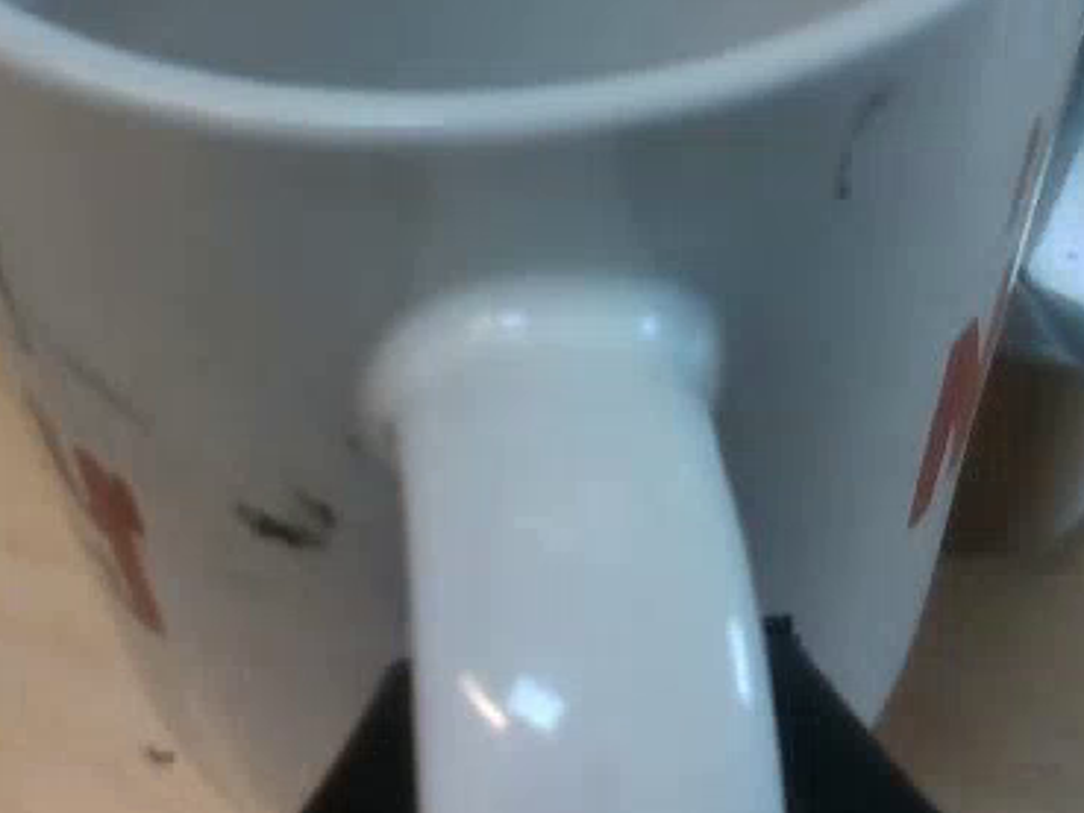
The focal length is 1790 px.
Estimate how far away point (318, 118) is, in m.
0.093
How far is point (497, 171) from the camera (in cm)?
9.5
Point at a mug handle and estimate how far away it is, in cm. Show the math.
Pixel: (591, 694)
Endpoints: (415, 688), (762, 648)
Size in the image = sqrt((762 - 415)^2 + (688 - 648)^2) = 349 px
Physical size ≈ 1.7 cm
Distance = focal length * physical size / size in the image = 1790 * 1.7 / 349 = 8.7 cm
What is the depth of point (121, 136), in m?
0.097
